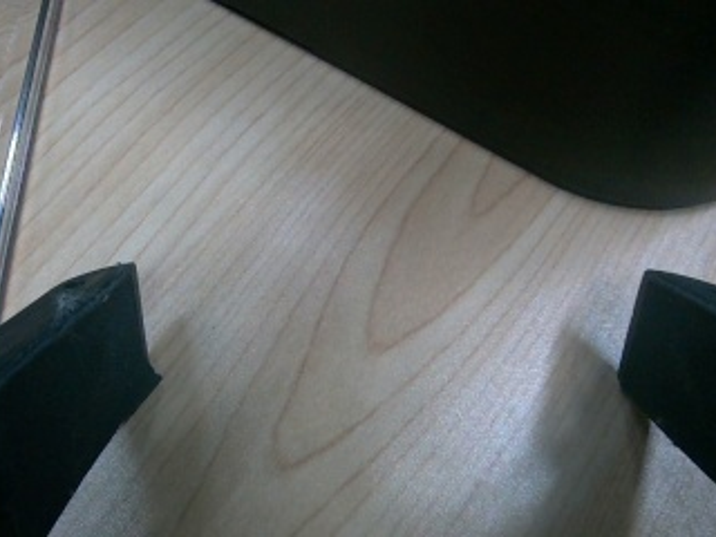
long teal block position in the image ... not in the image
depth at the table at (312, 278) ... 103 mm
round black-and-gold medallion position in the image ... not in the image
